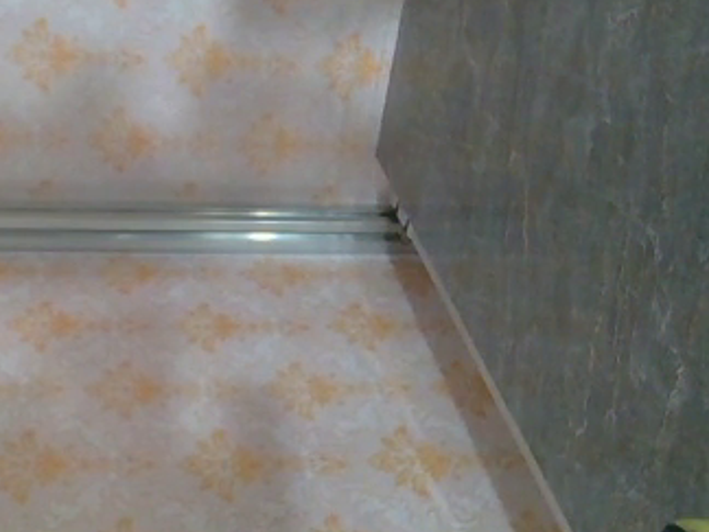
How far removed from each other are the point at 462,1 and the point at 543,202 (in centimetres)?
17.6

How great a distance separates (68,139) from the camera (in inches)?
27.11

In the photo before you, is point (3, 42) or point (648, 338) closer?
point (648, 338)

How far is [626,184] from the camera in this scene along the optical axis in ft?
1.31

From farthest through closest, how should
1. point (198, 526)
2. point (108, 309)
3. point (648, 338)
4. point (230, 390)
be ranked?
point (108, 309)
point (230, 390)
point (198, 526)
point (648, 338)

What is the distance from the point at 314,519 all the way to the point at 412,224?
248 mm

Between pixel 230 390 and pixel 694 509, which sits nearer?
pixel 694 509

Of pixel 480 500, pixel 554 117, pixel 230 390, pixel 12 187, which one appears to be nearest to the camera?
pixel 554 117

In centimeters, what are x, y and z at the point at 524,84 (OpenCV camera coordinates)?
(9.2, -10.1, 49.4)

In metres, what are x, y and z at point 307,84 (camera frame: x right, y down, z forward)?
(-0.040, -0.150, 0.712)

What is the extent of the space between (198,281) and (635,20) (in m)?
0.42

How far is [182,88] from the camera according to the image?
689 mm

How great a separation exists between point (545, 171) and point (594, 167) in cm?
4.6

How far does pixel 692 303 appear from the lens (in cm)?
35.8

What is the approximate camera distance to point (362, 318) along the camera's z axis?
70.1 centimetres

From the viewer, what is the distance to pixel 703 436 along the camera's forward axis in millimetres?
352

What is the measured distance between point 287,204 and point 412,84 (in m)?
0.17

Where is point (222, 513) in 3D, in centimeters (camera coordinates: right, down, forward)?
(-8.0, 14.8, 51.3)

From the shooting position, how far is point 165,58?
0.67m

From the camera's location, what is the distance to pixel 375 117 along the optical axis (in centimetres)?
74.3

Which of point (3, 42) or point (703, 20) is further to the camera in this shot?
point (3, 42)

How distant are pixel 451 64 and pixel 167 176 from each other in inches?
10.62

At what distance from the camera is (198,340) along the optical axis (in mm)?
642
